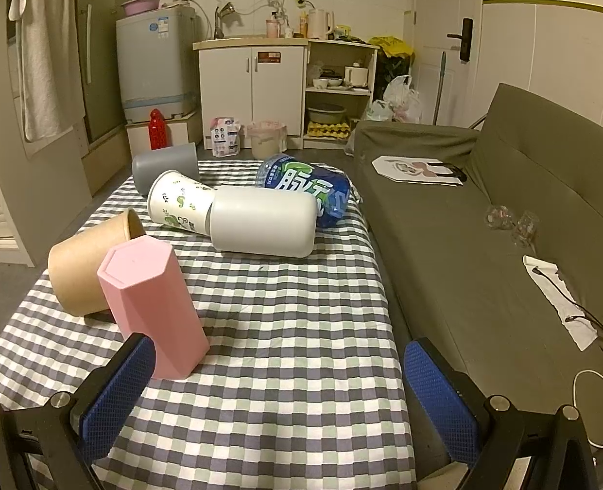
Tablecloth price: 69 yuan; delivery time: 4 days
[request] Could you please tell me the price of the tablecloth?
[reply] 69 yuan
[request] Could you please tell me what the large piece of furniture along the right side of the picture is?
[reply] A grey sofa
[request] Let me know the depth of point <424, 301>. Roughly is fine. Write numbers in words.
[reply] Twenty-three inches
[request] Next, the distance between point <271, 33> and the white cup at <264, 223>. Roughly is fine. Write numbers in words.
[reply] Seventy-eight inches
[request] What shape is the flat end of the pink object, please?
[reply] Hexagonal
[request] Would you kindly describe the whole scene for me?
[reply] A table with a checked cloth holds several cups and containers, including a pink one, a brown one and a leaf-print paper cup, along with a blue-labelled bottle. A grey sofa runs along the right side, and a white cabinet with kitchen items stands at the back. Two gripper fingers with blue pads are visible at the bottom.
